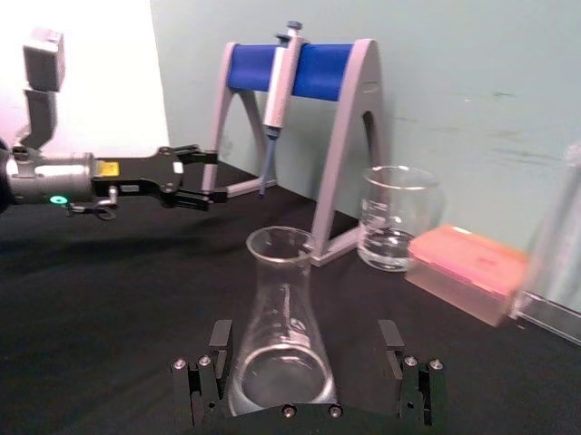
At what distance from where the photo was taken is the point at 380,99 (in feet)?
1.46

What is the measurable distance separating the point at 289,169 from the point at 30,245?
0.45 metres

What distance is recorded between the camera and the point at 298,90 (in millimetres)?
481

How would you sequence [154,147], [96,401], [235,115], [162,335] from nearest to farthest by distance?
1. [96,401]
2. [162,335]
3. [235,115]
4. [154,147]

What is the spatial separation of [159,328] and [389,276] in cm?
27.7

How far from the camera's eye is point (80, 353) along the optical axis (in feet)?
1.07

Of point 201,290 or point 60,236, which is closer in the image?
point 201,290

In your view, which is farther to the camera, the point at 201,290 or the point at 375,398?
the point at 201,290

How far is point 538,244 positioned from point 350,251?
0.22 metres

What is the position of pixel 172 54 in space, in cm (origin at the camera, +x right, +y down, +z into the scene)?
(-30.9, -43.3, 94.2)

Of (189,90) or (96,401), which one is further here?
(189,90)

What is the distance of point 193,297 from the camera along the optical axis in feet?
1.33

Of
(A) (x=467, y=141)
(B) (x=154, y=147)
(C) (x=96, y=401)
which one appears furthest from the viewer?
(B) (x=154, y=147)

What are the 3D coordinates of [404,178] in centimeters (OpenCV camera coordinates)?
(15.5, -5.3, 47.8)

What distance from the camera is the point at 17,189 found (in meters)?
0.36

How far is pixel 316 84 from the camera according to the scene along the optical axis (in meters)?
0.46

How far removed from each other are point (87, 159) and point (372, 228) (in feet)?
1.12

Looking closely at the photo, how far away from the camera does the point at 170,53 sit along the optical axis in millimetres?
945

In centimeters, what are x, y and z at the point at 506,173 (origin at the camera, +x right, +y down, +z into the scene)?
(25.3, -5.1, 41.2)

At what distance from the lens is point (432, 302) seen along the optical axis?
1.334 ft

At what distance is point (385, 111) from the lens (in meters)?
0.51

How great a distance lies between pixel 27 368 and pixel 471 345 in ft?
1.34

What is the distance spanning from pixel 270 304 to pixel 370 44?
1.065 ft
